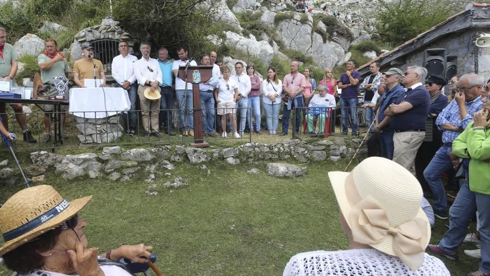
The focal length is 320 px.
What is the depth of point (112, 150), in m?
6.352
